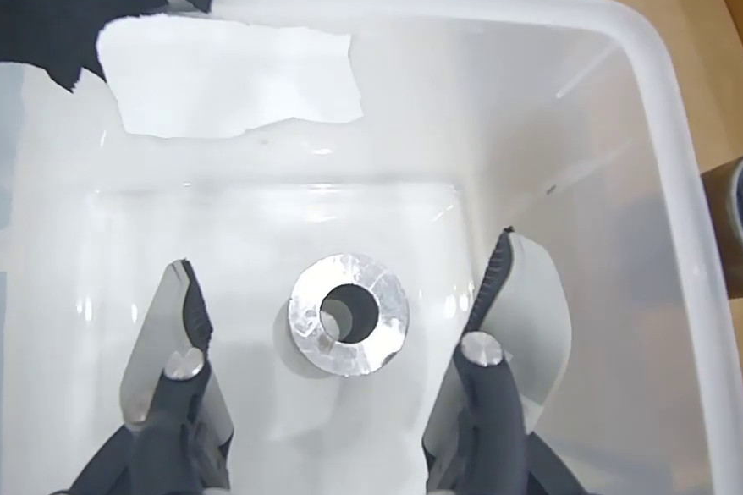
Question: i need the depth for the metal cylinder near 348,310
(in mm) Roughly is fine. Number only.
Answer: 136

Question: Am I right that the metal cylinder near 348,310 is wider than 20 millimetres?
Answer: yes

